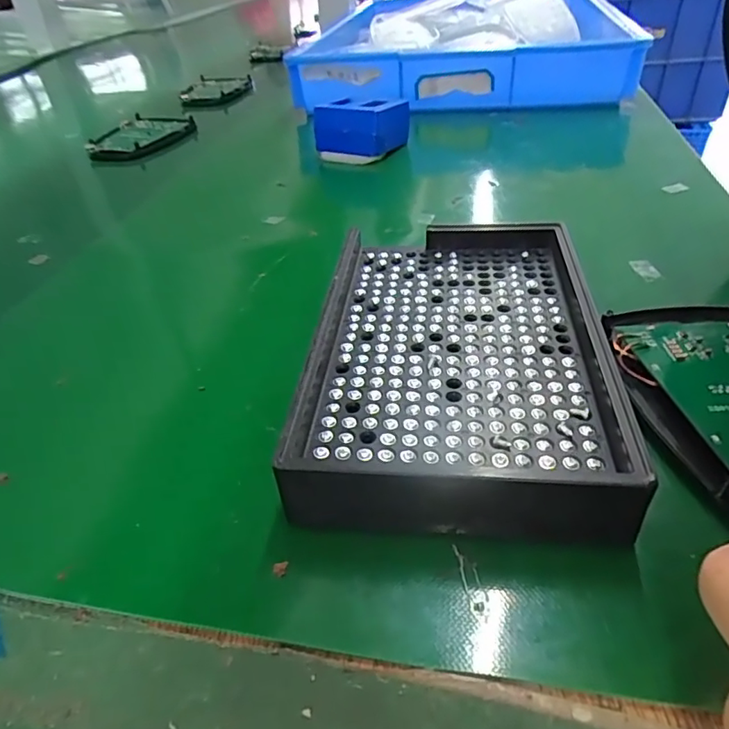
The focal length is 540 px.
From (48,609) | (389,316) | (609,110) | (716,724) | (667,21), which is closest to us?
(716,724)

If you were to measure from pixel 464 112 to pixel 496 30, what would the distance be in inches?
7.82

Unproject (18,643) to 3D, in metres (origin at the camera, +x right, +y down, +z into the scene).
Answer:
(-0.082, 0.066, 0.128)

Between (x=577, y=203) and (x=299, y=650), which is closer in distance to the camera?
(x=299, y=650)

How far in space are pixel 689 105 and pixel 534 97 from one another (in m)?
1.509

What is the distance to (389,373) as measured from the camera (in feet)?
0.571

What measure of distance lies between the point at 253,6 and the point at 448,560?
1.839 m

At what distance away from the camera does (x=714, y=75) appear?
1536 millimetres

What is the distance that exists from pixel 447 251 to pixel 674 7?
1.714 m

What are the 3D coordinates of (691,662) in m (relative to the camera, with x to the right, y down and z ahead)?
(0.068, 0.062, 0.113)

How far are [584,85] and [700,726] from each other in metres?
0.443

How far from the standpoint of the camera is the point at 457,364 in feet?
0.574

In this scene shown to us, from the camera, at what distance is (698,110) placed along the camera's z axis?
5.240 ft

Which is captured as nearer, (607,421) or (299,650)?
(299,650)

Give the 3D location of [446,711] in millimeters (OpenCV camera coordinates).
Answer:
(17, 71, 110)

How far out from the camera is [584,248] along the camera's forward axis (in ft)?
1.521

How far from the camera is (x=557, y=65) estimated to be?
1.364 feet

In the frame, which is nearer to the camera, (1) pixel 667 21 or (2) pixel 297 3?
(1) pixel 667 21

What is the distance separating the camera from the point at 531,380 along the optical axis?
6.52 inches

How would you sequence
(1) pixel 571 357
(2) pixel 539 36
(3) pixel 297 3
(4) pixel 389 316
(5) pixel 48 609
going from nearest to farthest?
(5) pixel 48 609 < (1) pixel 571 357 < (4) pixel 389 316 < (2) pixel 539 36 < (3) pixel 297 3

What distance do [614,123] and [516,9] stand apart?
0.849 feet

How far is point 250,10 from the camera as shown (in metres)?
1.570

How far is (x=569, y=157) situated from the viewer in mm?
448
